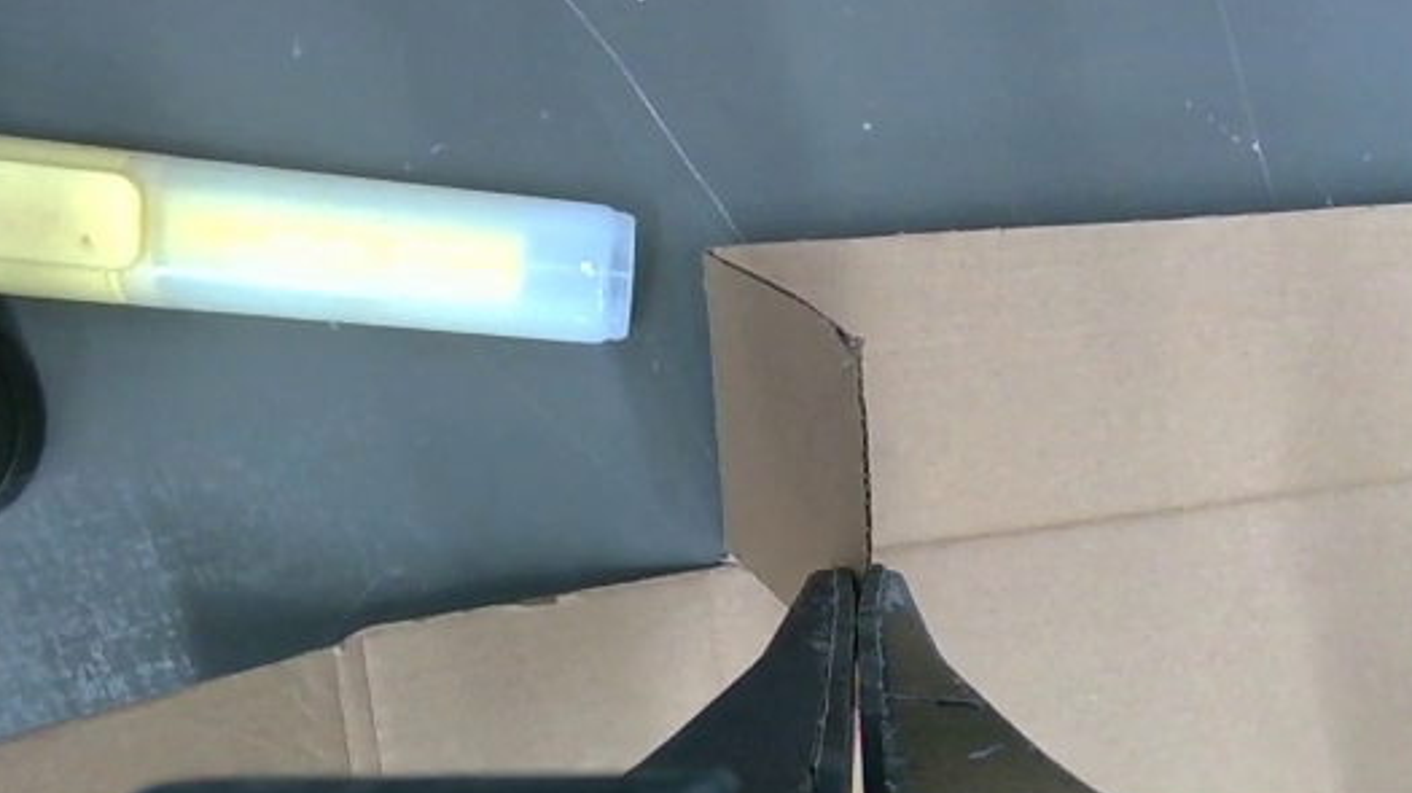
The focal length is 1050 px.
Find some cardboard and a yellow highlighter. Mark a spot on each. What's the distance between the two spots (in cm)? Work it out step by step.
Cardboard: pixel (1284, 509), depth ≈ 22.2 cm
Yellow highlighter: pixel (82, 221), depth ≈ 15.4 cm
Gap in the image plane ≈ 21.0 cm
Depth gap = 22.2 − 15.4 = 6.8 cm
Distance = √(gap in the image plane² + depth gap²) = √(21.0² + 6.8²) = 22.1 cm
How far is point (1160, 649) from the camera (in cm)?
21.8
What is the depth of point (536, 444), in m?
0.187
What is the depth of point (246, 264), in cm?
16.3
